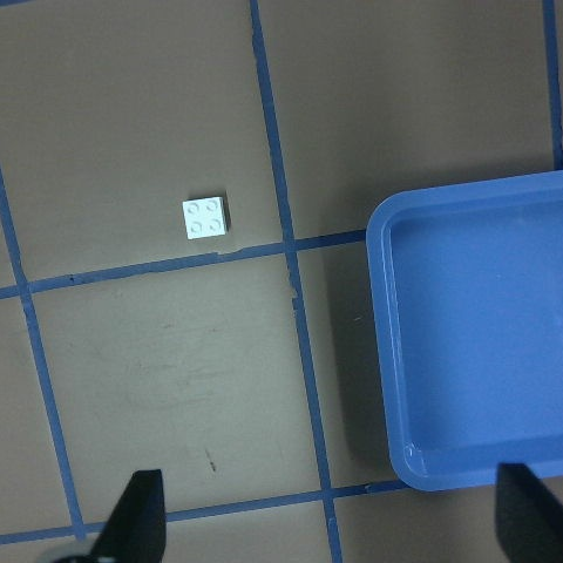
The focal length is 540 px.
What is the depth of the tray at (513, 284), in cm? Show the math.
Physical size: about 26.3 cm
Edges: (508, 179), (541, 475)
Apparent size = sqrt((541 - 508)^2 + (475 - 179)^2) = 298 px
Depth = focal length * physical size / apparent size = 540 * 26.3 / 298 = 47.7 cm
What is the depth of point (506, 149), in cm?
46.7
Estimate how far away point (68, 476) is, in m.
0.515
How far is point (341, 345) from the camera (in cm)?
49.5
